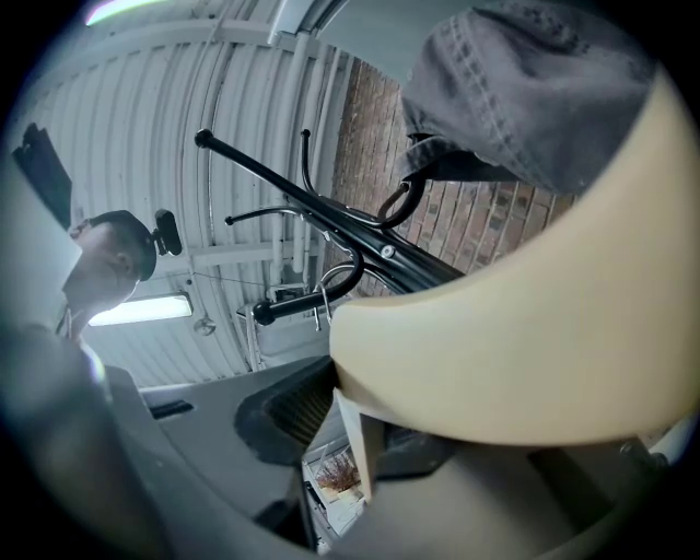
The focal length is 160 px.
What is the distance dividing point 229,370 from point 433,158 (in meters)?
2.96

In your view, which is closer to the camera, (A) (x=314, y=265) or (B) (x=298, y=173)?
(B) (x=298, y=173)

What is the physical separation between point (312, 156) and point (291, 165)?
0.22m

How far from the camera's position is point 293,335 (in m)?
0.84

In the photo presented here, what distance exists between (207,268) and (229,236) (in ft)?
1.29

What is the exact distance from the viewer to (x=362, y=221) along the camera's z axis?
170 millimetres

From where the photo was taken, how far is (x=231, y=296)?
1575mm

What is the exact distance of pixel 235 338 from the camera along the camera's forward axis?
5.897 feet

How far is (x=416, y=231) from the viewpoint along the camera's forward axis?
0.68 m

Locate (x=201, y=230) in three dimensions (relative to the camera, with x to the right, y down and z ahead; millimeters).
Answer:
(-1339, -415, 1153)

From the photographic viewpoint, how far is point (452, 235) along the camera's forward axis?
54.5 centimetres

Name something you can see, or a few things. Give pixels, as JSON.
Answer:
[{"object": "clothing", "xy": [526, 88]}, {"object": "hanger", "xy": [514, 360]}]

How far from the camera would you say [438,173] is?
119 mm

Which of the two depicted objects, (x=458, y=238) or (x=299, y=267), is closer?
(x=458, y=238)

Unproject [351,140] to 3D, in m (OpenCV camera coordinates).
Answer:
(0.003, -0.942, 0.955)

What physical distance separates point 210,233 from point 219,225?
114mm

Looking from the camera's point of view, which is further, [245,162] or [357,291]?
[357,291]

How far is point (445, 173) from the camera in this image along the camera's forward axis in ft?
0.39
